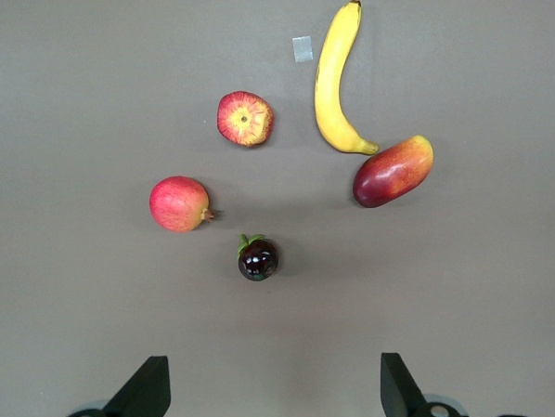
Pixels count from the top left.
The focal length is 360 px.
> In a mirrored copy of the camera image, which side of the oblong red-and-yellow fruit at pixel x=393, y=172 would the apple appear on: right or left?
right
> In a 180-degree rotated copy of this photo, is the gripper to the left of the oblong red-and-yellow fruit at pixel x=393, y=172?
no
> Scanning the photo from top to bottom, which of the dark round fruit at pixel x=257, y=259 or the oblong red-and-yellow fruit at pixel x=393, y=172 would you reach first?
the oblong red-and-yellow fruit
> In a selfie-style mirrored version of this photo, is the plain red round fruit at pixel x=179, y=203 on the right side?
yes
